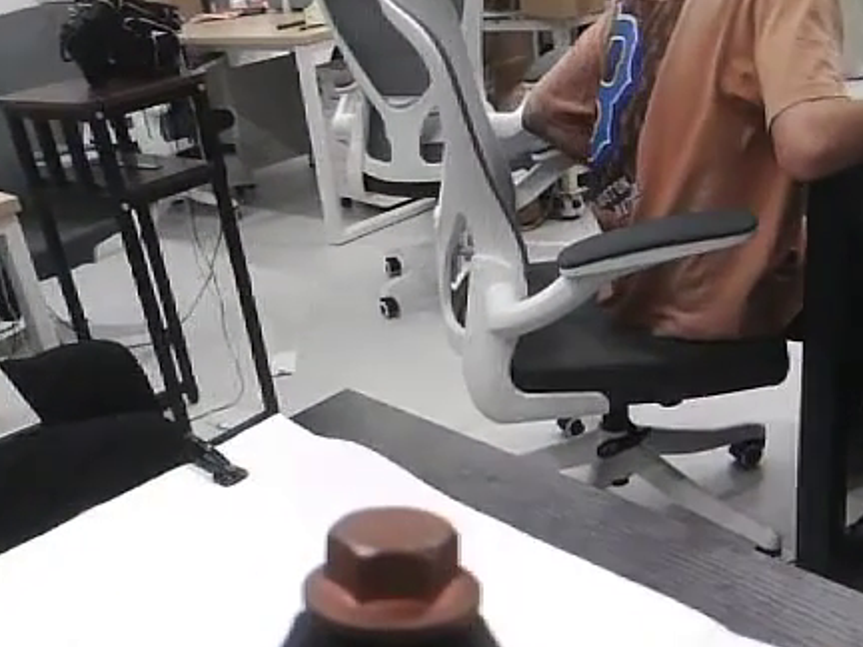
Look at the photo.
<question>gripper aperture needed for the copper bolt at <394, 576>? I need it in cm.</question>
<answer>1.7 centimeters</answer>
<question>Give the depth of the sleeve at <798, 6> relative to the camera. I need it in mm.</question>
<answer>1221 millimeters</answer>
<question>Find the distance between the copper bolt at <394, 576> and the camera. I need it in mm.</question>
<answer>106 millimeters</answer>
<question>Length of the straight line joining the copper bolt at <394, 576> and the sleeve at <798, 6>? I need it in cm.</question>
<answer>133.0 centimeters</answer>
